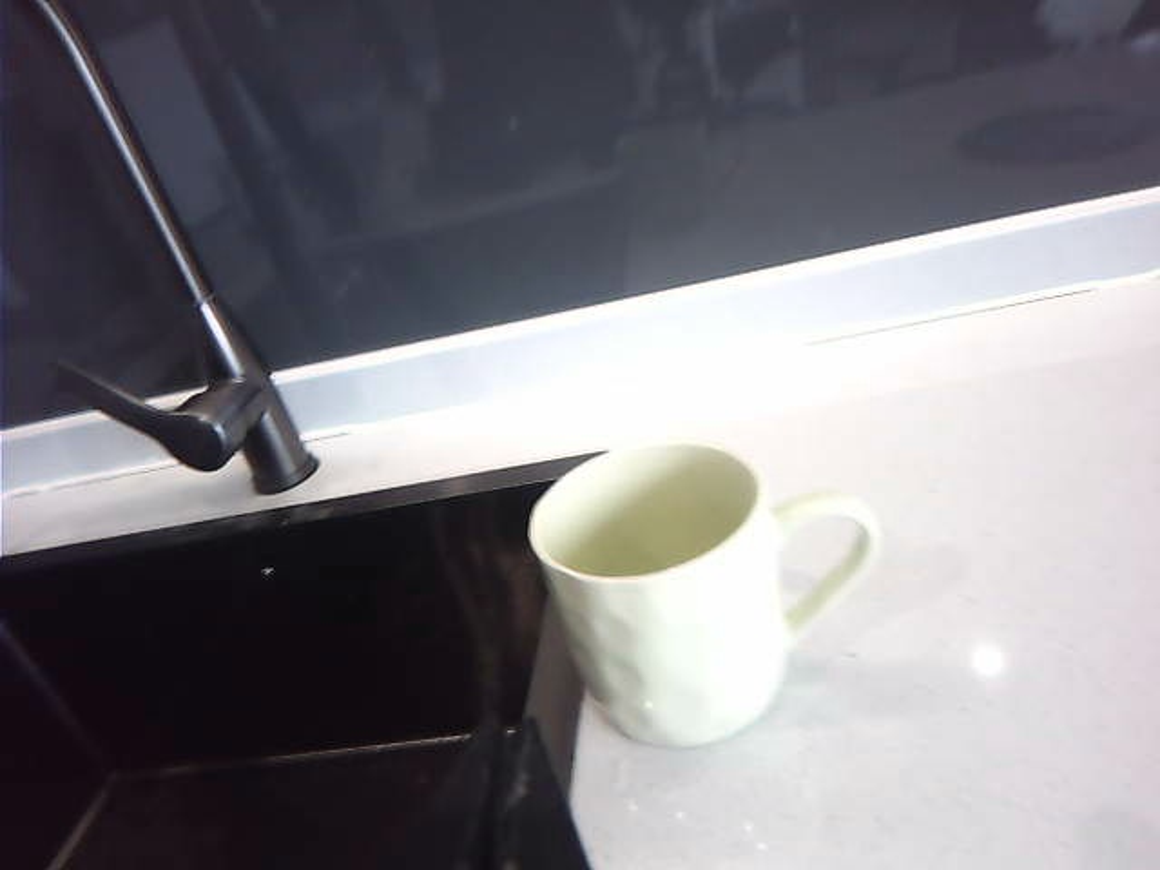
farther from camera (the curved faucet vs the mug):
the curved faucet
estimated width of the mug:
11 cm
